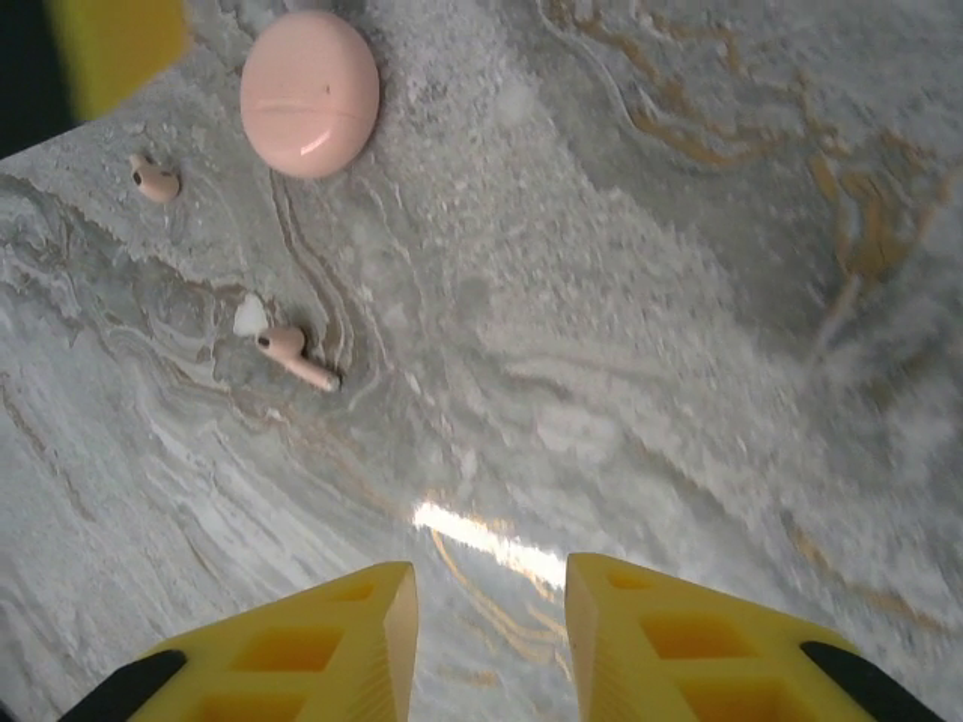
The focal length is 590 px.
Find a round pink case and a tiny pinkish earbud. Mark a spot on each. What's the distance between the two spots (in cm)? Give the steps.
Round pink case: pixel (309, 81), depth ≈ 17.1 cm
Tiny pinkish earbud: pixel (282, 345), depth ≈ 20.1 cm
Difference in the image plane ≈ 7.9 cm
Depth difference = 20.1 - 17.1 = 3.0 cm
Straight-line distance = √(difference in the image plane² + depth difference²) = √(7.9² + 3.0²) = 8.5 cm
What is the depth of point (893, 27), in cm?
12.1
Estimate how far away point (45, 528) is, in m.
0.322
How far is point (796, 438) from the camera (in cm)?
13.7
